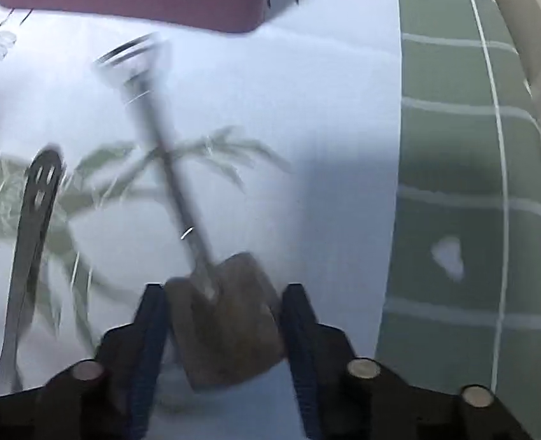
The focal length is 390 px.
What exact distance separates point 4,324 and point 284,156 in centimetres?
12.7

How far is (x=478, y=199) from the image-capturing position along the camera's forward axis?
14.8cm

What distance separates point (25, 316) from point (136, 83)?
11.3cm

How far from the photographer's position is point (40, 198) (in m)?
0.14

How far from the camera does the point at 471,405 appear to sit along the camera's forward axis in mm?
70

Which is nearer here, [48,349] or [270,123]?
[48,349]

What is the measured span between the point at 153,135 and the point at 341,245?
0.09 meters

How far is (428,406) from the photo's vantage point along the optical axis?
75 millimetres

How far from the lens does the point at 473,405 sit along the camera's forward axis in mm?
70

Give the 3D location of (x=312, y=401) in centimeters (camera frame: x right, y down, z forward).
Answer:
(1.0, 3.9, 7.9)

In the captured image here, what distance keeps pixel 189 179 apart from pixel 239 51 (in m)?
0.07

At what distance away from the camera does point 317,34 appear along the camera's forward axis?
0.614 feet

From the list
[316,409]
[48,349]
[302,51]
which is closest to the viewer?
[316,409]

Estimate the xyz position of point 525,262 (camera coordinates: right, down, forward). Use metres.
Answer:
(0.104, 0.018, 0.134)

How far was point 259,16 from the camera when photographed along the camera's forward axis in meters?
0.18

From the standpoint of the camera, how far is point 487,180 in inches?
5.88

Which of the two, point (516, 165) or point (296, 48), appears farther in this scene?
point (296, 48)
